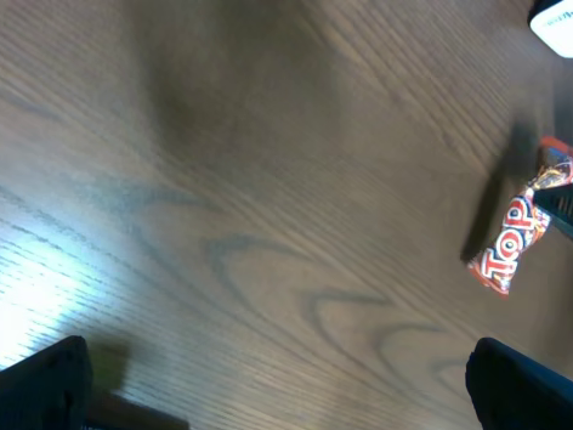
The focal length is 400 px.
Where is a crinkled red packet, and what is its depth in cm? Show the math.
Location: (492, 266)
Edges: (511, 200), (548, 224)
Size in the image = √((548 − 511)² + (224 − 200)²) = 44 px
Physical size ≈ 4.4 cm
Distance = focal length × physical size / size in the image = 400 × 4.4 / 44 = 40.0 cm
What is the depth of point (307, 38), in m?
0.363
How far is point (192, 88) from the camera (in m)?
0.330
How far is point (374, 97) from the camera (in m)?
0.395
